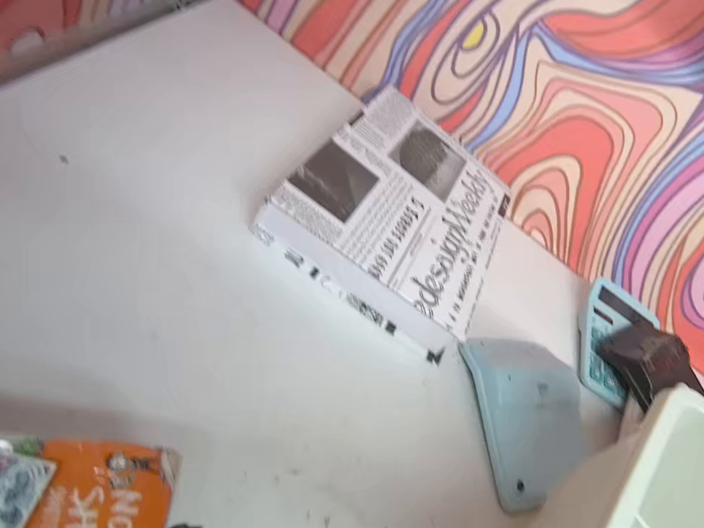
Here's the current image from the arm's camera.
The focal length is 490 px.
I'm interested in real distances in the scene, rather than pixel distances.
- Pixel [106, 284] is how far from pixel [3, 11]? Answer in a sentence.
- The straight-line distance between pixel [3, 11] and pixel [106, 284] is 8.3 in.
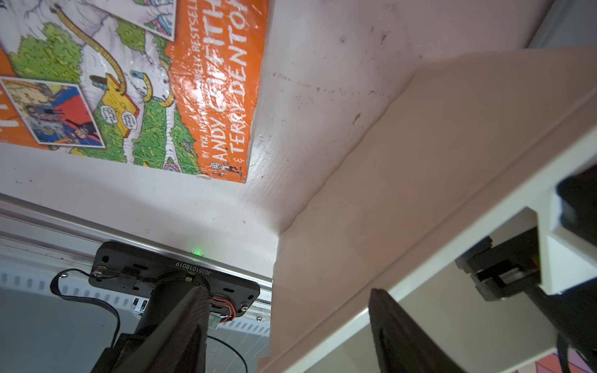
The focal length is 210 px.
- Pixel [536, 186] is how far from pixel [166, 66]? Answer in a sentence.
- The straight-line distance between pixel [166, 66] and pixel [536, 186] is 7.0 in.
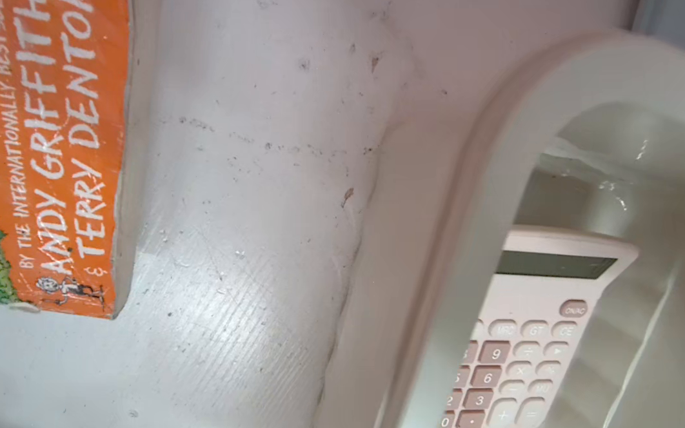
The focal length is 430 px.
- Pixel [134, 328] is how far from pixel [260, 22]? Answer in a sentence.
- The straight-line distance between pixel [260, 22] and pixel [134, 328] is 6.1 in.
